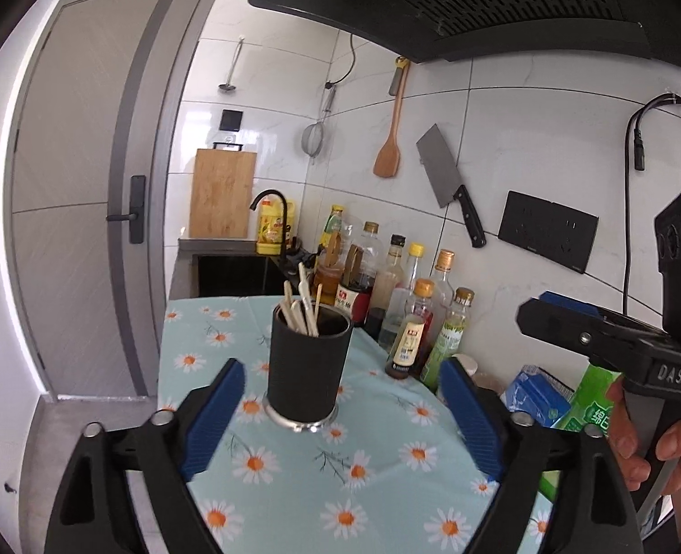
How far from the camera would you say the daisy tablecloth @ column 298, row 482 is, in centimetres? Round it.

27

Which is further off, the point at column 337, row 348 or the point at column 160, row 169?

point at column 160, row 169

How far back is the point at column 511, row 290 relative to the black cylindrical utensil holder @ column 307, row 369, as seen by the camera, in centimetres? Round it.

8

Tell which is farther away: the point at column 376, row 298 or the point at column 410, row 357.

point at column 376, row 298

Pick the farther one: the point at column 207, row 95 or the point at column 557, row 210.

point at column 207, row 95

